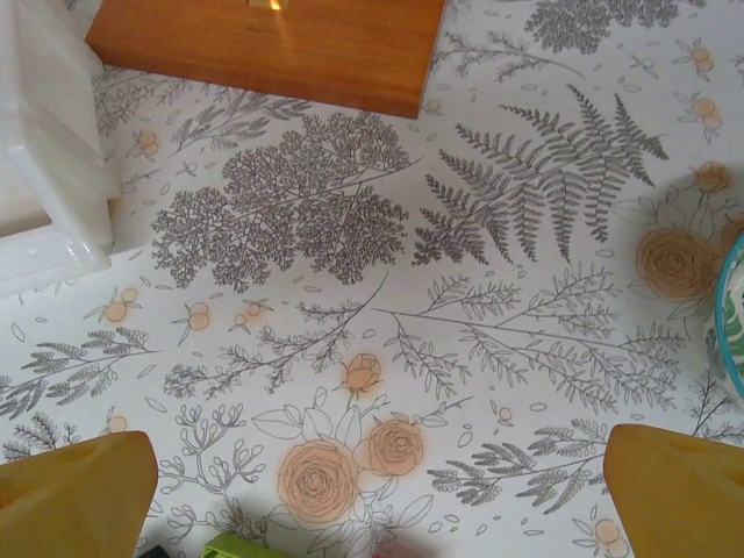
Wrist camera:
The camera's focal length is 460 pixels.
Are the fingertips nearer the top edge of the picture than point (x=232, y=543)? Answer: Yes.
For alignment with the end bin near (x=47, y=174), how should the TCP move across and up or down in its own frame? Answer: 14.4 cm to the left, 3.0 cm up.
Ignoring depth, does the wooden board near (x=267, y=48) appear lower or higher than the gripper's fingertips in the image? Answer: Higher.
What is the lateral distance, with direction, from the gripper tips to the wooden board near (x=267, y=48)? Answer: 6.3 cm to the left.
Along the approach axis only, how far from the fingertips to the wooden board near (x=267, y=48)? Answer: ~23.3 cm.
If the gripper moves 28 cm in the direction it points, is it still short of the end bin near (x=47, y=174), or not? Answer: No.
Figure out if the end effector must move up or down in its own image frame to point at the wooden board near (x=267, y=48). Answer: Up.
